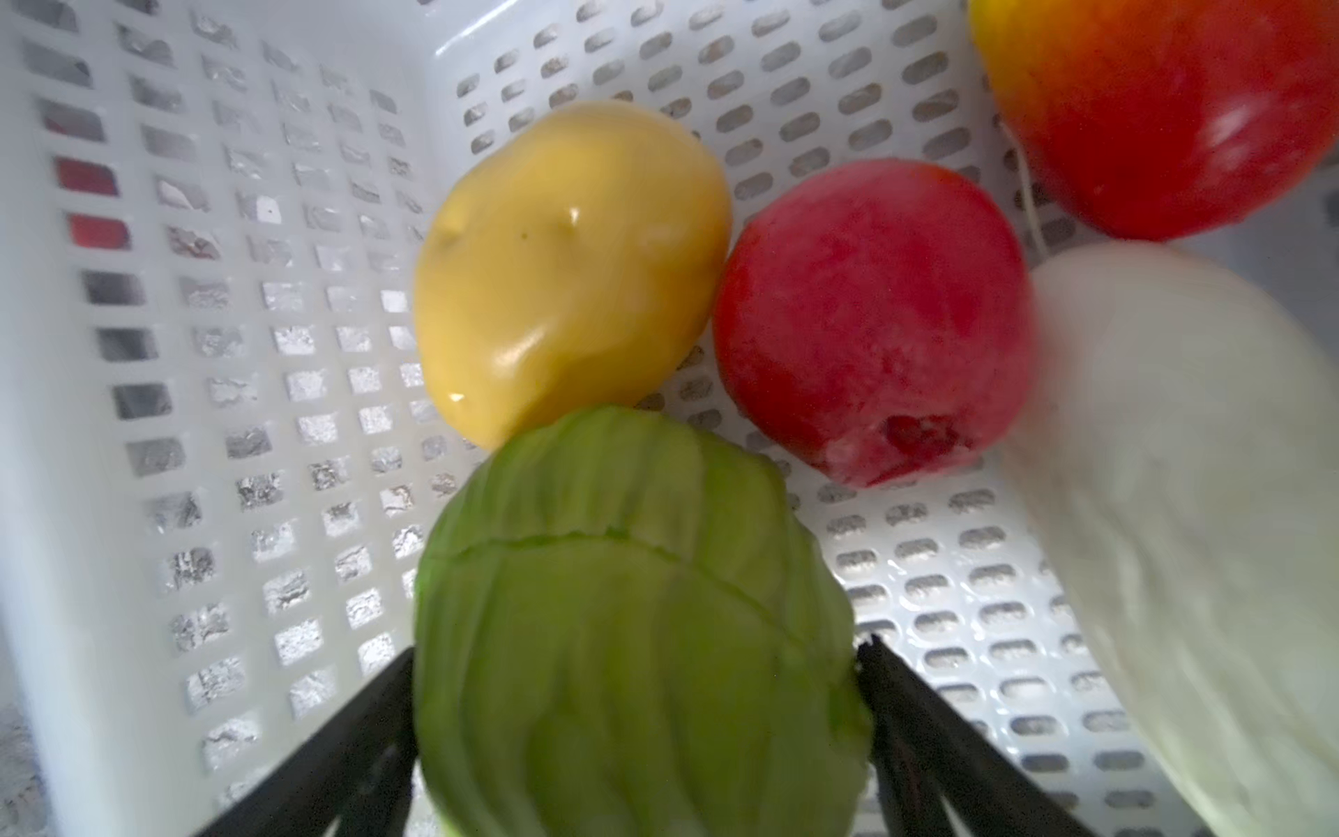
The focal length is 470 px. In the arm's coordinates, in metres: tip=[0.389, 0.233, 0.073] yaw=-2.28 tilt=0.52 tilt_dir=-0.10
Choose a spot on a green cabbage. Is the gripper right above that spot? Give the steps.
Green cabbage: pixel (634, 678)
Where the gripper would land: (640, 672)
Gap right in the picture ≈ 0.008 m
Gap up in the picture ≈ 0.018 m
Picture right, in the arm's axes = (cos(yaw), sin(yaw)) = (cos(-2.28), sin(-2.28)) = (-0.651, -0.759)
Picture up, in the arm's axes = (-sin(yaw), cos(yaw)) = (0.759, -0.651)
Move = gap right × picture right + gap up × picture up = 0.008 × (-0.651, -0.759) + 0.018 × (0.759, -0.651) = (0.008, -0.018) m
New position = tip + move = (0.389, 0.233) + (0.008, -0.018) = (0.397, 0.215) m
Length of the move = √(0.008² + (-0.018)²) = 0.01970 m
Lined up (within 0.02 m)? 0.01970 < 0.02, so yes
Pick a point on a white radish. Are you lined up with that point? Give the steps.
White radish: pixel (1174, 440)
Where the gripper would land: (640, 672)
Gap right in the picture ≈ 0.089 m
Gap up in the picture ≈ 0.046 m
Picture right, in the arm's axes = (cos(yaw), sin(yaw)) = (cos(-2.28), sin(-2.28)) = (-0.651, -0.759)
Picture up, in the arm's axes = (-sin(yaw), cos(yaw)) = (0.759, -0.651)
Move = gap right × picture right + gap up × picture up = 0.089 × (-0.651, -0.759) + 0.046 × (0.759, -0.651) = (-0.023, -0.097) m
New position = tip + move = (0.389, 0.233) + (-0.023, -0.097) = (0.366, 0.136) m
Length of the move = √((-0.023)² + (-0.097)²) = 0.100 m
Lined up (within 0.02 m)? 0.100 ≥ 0.02, so no
